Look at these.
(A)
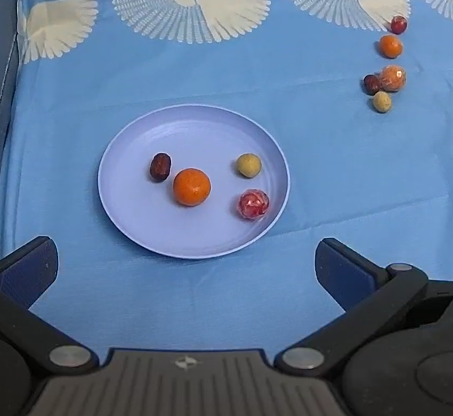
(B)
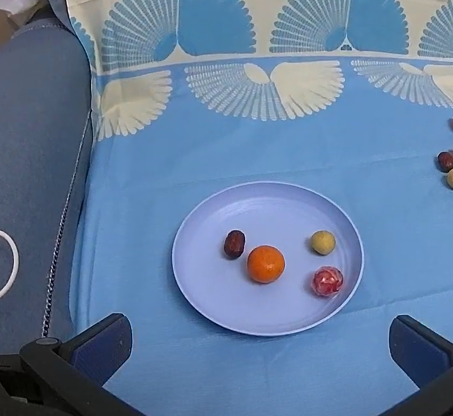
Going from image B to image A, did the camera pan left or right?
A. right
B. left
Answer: A.
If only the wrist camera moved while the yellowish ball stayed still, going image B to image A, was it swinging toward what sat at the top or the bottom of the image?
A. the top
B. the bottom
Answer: B.
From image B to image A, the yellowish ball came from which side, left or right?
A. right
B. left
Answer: A.
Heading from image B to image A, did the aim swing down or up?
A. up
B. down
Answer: B.
